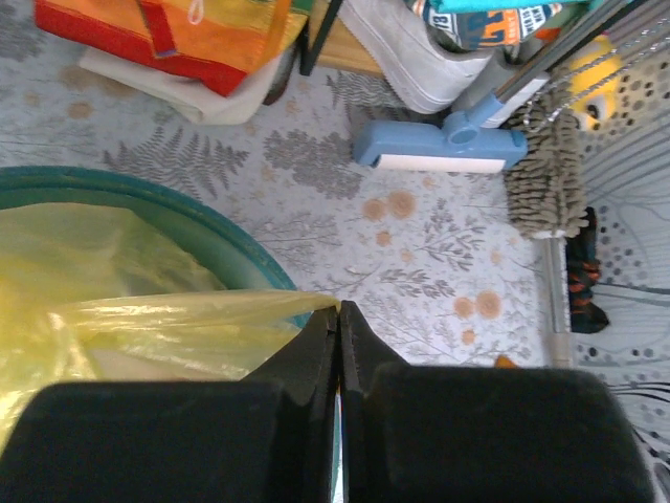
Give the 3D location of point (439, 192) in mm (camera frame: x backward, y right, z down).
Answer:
(-556, 140, -89)

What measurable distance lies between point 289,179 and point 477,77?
248 millimetres

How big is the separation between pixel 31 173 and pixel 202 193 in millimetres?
272

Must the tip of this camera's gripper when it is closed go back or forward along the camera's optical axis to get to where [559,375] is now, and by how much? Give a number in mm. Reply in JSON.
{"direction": "back", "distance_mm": 114}

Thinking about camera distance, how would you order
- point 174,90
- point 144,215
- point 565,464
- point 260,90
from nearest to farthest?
1. point 565,464
2. point 144,215
3. point 174,90
4. point 260,90

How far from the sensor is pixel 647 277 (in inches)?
21.76

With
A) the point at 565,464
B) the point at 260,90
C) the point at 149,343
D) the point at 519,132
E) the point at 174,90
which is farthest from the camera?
the point at 519,132

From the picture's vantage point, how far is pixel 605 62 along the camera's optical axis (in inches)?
22.82

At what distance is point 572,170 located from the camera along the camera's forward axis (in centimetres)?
54.7

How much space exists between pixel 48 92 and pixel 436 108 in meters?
0.439

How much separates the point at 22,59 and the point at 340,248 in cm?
40.0

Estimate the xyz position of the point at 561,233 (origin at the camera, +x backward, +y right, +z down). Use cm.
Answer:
(-54.7, 30.5, -3.3)

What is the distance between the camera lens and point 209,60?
43.0 cm

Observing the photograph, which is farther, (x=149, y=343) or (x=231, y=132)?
(x=231, y=132)

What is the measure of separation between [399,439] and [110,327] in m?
0.161

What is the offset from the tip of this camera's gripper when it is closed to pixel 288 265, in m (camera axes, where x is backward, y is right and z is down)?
(-0.328, -0.056, -0.009)

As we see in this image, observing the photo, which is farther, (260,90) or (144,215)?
(260,90)

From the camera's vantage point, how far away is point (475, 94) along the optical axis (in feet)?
1.541

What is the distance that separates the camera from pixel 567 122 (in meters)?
0.558

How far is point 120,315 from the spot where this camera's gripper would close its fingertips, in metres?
0.086

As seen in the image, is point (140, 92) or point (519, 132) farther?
point (519, 132)

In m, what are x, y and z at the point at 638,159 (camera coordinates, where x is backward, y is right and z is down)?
(-0.581, 0.437, -0.141)

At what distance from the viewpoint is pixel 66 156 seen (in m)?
0.426

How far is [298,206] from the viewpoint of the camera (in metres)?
0.493

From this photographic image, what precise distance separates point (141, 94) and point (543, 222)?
20.58 inches

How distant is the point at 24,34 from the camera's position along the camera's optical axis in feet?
1.417

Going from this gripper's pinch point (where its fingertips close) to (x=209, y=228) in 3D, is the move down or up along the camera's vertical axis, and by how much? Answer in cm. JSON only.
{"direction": "up", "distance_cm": 3.2}
